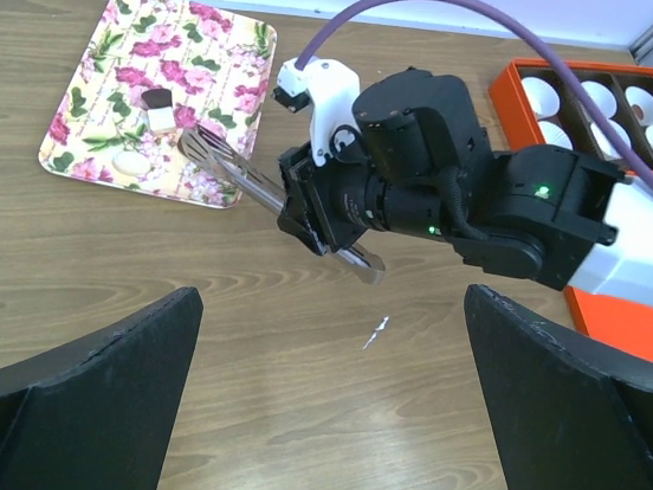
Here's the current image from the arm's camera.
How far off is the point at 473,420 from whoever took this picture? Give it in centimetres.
49.3 cm.
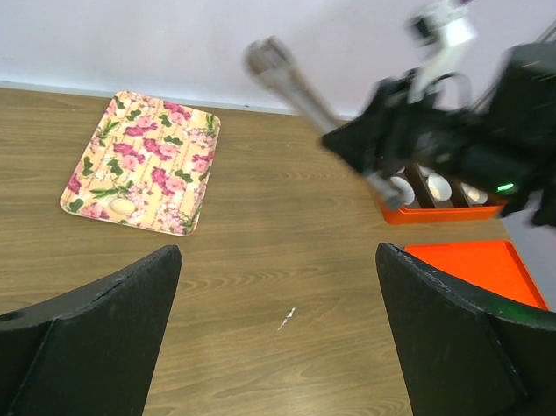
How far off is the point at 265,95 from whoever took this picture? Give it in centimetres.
78.9 cm.
